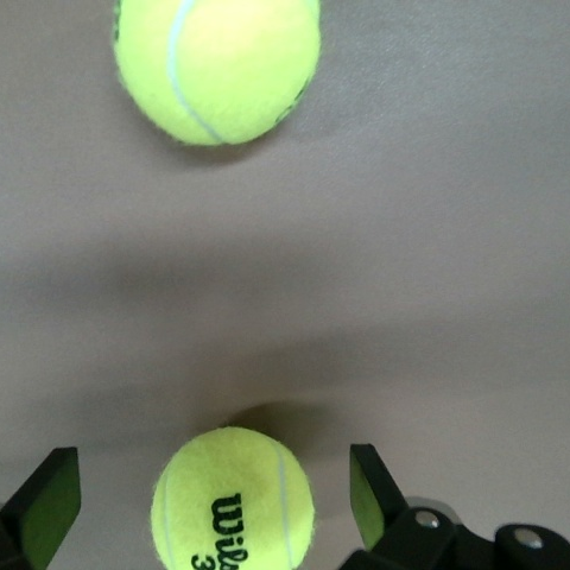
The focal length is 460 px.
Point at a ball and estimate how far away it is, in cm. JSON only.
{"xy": [233, 501], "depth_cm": 17.9}
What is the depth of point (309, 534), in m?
0.189
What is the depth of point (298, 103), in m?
0.183
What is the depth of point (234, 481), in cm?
18.1
